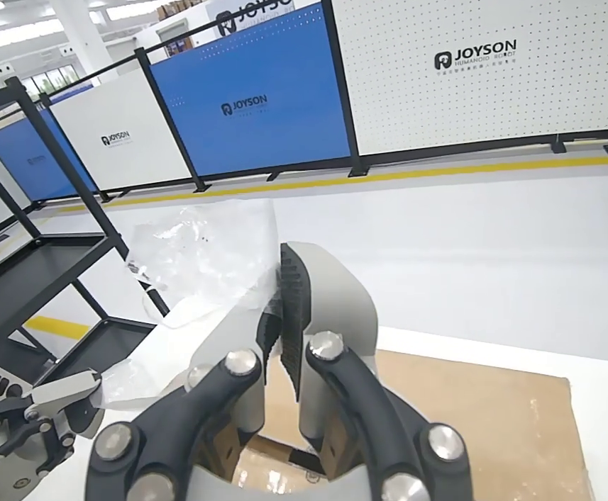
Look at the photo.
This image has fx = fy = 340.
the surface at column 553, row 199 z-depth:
1.63m
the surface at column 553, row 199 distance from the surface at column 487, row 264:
0.60m
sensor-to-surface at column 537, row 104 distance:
1.83m
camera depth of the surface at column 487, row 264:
1.40m
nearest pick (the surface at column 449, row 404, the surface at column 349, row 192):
the surface at column 449, row 404
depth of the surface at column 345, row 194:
2.16m
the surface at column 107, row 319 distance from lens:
1.05m
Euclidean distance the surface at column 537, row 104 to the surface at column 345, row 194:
1.16m
